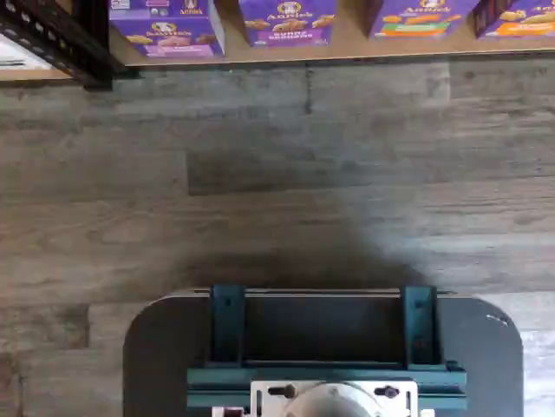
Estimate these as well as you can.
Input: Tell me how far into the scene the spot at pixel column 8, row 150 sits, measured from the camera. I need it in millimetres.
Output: 1004 millimetres
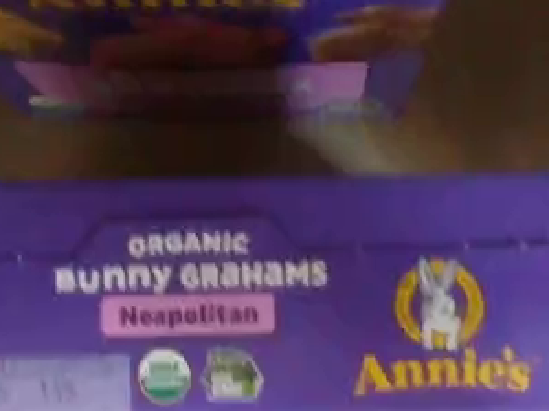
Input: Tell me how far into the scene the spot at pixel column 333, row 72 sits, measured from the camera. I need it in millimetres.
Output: 335 millimetres
